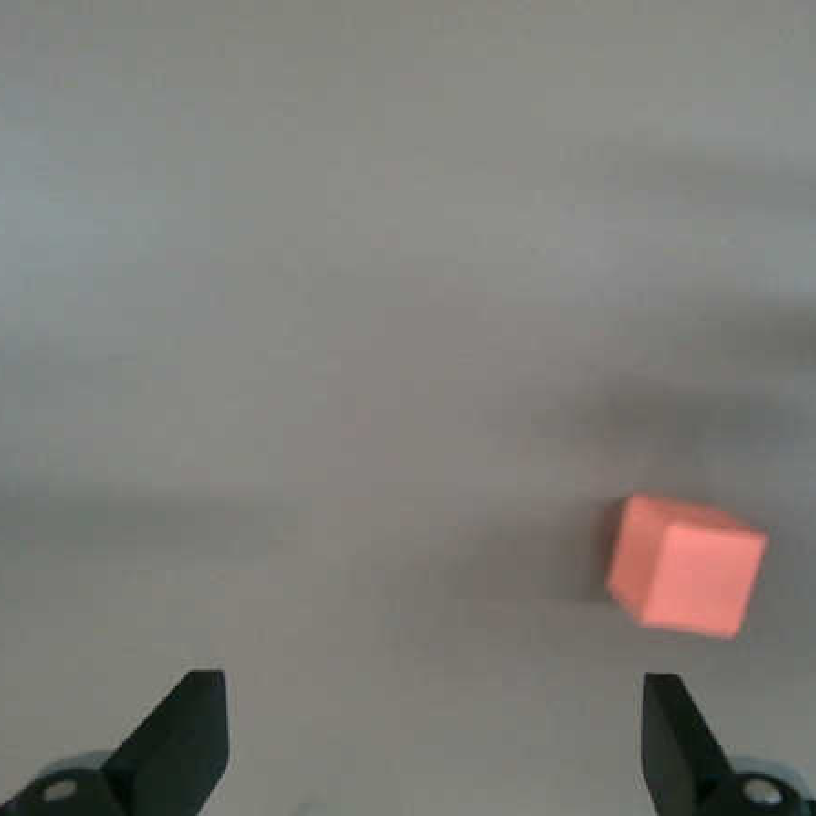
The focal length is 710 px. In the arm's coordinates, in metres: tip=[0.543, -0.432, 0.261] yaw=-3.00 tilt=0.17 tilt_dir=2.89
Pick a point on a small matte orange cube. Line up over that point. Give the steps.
Small matte orange cube: pixel (685, 564)
Going straight down, the gripper lands at: (391, 485)
Gap right in the picture ≈ 0.157 m
Gap up in the picture ≈ -0.041 m
Picture right, in the arm's axes = (cos(yaw), sin(yaw)) = (cos(-3.00), sin(-3.00)) = (-0.990, -0.141)
Picture up, in the arm's axes = (-sin(yaw), cos(yaw)) = (0.141, -0.990)
Move = gap right × picture right + gap up × picture up = 0.157 × (-0.990, -0.141) + (-0.041) × (0.141, -0.990) = (-0.161, 0.018) m
Target = tip + move = (0.543, -0.432) + (-0.161, 0.018) = (0.382, -0.414) m
Length of the move = √((-0.161)² + 0.018²) = 0.162 m
Lined up to begin with (within 0.02 m)? 0.162 ≥ 0.02, so no
